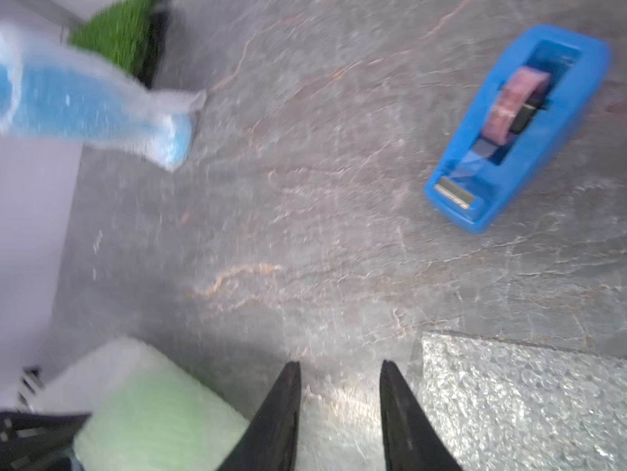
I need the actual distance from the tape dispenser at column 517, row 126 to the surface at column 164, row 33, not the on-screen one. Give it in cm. approx. 57.5 cm
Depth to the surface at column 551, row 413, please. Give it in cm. approx. 15.8 cm
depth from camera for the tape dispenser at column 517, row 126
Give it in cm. approx. 14.7 cm
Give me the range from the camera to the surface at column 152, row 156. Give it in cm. approx. 40.7 cm
